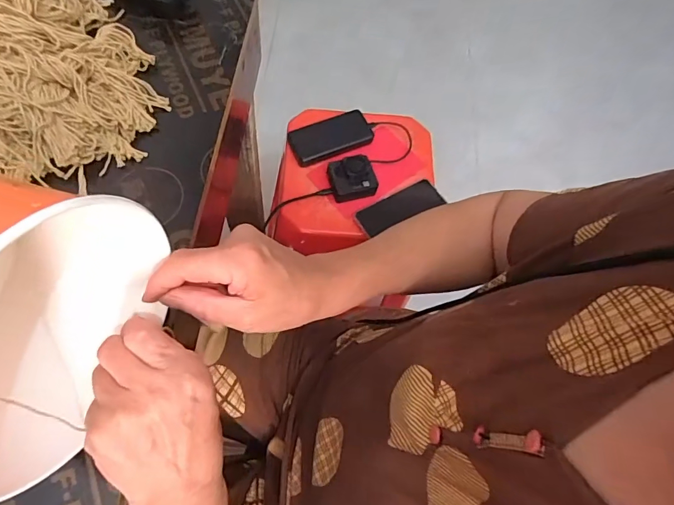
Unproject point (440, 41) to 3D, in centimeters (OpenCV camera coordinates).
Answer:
(48.6, -101.1, 205.8)

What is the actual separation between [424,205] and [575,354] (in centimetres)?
57.1

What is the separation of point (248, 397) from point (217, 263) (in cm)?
34.4

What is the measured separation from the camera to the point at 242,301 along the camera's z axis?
273mm

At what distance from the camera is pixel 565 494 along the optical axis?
0.19 meters

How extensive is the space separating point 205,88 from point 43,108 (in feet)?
0.48

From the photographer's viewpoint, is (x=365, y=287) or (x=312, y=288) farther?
(x=365, y=287)

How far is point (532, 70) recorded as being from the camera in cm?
218.3

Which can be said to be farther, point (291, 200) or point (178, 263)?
point (291, 200)

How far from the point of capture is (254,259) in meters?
0.26

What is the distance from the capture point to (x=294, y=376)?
514mm

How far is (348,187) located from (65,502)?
0.62 metres

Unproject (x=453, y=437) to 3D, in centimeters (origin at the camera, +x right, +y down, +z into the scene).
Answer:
(7.0, 11.4, 26.4)

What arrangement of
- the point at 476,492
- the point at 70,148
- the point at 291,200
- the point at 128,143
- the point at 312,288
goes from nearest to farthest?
the point at 476,492
the point at 312,288
the point at 70,148
the point at 128,143
the point at 291,200

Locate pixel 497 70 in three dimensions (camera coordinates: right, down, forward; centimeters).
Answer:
(78.1, -89.7, 214.8)

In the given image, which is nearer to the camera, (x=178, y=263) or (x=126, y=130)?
(x=178, y=263)

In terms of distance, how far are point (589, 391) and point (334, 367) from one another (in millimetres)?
278

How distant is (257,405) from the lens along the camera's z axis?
0.54 metres

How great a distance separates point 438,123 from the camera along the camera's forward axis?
211.3cm

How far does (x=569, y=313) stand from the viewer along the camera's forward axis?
0.829 feet

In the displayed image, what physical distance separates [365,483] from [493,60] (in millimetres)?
2301

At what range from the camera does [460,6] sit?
220.2cm

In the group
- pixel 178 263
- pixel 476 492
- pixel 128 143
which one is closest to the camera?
pixel 476 492
